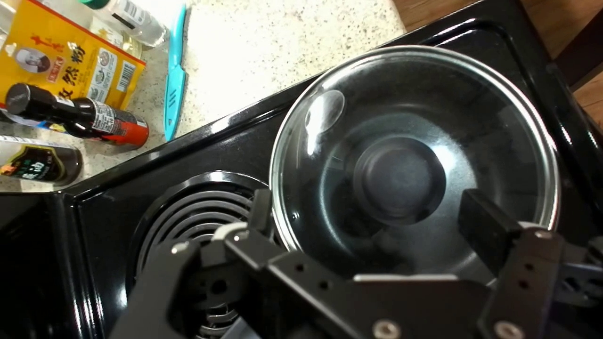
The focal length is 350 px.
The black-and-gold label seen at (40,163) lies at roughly 46.2 centimeters from the camera.
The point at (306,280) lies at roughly 8.7 centimeters from the camera.
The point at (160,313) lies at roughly 8.1 centimeters from the camera.
